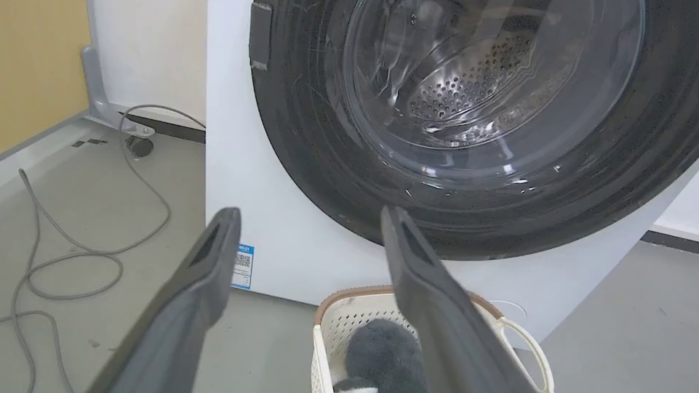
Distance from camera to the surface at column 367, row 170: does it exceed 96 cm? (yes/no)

No.

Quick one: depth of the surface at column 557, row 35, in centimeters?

About 40.1 cm.

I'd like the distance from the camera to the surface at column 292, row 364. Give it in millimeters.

About 571 mm.

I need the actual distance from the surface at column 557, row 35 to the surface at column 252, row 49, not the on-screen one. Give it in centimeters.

About 32.9 cm.

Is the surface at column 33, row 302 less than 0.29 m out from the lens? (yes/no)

No.

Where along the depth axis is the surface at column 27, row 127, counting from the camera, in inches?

About 29.3 in.

